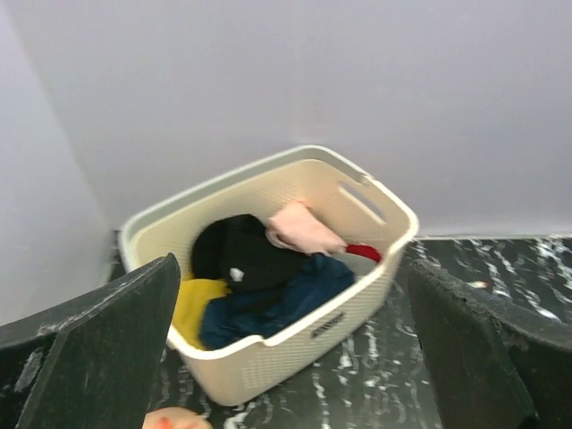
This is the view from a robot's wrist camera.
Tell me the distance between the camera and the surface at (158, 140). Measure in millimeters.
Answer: 658 millimeters.
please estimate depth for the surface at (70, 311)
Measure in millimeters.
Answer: 92 millimeters.
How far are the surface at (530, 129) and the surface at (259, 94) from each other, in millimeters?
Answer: 456 millimeters.
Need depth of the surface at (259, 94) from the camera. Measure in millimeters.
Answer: 602 millimeters.
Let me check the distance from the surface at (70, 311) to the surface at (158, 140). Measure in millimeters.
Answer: 607 millimeters.
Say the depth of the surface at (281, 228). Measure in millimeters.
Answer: 629 millimeters.
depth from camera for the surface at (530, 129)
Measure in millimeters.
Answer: 635 millimeters.
